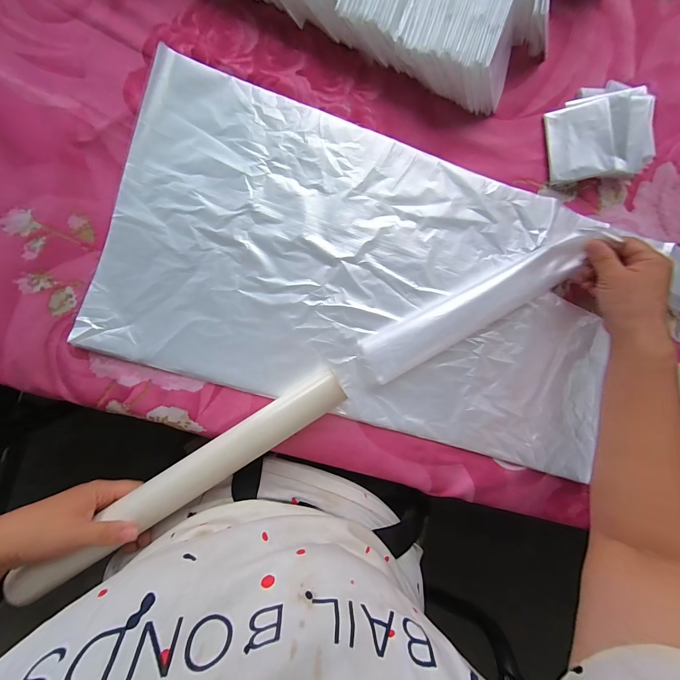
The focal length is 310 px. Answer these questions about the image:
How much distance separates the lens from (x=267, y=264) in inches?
12.92

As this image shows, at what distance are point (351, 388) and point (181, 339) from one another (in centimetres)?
18.7

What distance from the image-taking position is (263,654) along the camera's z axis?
0.16 metres

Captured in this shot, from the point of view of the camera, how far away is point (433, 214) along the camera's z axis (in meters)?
0.34

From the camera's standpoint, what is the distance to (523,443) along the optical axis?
364 millimetres

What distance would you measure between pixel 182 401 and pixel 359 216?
0.908 feet

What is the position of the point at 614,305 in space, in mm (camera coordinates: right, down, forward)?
(276, -35, 308)

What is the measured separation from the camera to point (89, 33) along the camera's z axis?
0.997 feet

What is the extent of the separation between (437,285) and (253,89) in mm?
283

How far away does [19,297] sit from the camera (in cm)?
30.2

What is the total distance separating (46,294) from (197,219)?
6.46 inches

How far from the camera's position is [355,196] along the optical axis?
0.34 m

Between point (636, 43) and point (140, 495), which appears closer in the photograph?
point (140, 495)

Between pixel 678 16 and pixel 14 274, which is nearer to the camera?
pixel 14 274

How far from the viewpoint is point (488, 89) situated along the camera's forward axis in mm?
325

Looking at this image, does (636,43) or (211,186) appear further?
(636,43)

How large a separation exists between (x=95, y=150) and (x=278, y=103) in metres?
0.19

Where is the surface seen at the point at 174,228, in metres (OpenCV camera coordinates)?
(-0.170, -0.115, 0.315)

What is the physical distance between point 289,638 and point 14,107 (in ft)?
1.64

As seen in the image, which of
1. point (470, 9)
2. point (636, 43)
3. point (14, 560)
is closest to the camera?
point (14, 560)

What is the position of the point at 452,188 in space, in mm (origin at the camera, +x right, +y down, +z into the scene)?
(127, -171, 345)

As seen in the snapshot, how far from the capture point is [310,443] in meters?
0.34

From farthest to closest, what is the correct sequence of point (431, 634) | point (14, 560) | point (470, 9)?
point (470, 9)
point (14, 560)
point (431, 634)
